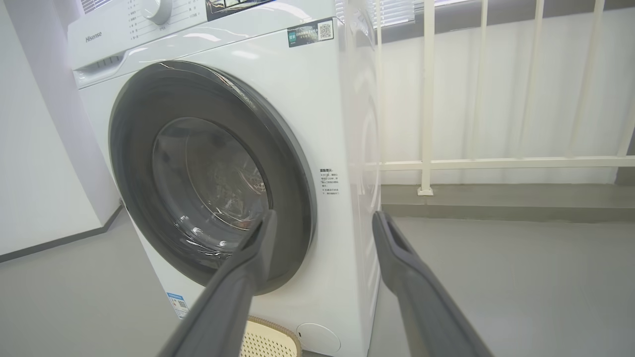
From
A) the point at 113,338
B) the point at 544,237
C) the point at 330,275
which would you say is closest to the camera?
the point at 330,275

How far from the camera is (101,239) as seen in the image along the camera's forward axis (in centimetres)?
138.4

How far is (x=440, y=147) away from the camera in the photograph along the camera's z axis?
3.625 ft

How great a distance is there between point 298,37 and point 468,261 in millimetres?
856

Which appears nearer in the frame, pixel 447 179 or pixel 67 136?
pixel 447 179

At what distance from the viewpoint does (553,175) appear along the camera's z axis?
3.387 feet

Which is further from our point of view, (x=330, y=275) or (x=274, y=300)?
(x=274, y=300)

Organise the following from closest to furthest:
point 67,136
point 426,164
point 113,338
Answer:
point 113,338 < point 426,164 < point 67,136

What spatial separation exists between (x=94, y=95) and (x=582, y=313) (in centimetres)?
124.8

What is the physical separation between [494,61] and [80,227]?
2.31 m

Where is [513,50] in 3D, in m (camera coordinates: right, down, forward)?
(0.757, -0.484, 0.899)

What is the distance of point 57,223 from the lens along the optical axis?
1.35m

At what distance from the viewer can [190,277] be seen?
1.838 feet

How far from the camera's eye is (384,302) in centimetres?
69.0

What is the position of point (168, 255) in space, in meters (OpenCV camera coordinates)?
(-0.348, 0.186, 0.564)

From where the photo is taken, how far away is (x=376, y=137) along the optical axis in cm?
65.9

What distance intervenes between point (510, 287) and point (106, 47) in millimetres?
1154

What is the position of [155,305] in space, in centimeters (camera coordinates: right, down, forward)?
(-55.5, 44.4, 81.6)

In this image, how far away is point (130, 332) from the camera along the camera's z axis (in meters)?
0.71

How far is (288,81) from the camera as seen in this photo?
0.36m

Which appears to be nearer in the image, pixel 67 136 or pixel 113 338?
pixel 113 338

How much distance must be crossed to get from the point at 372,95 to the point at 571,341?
2.371 ft

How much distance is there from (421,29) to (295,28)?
2.839 feet
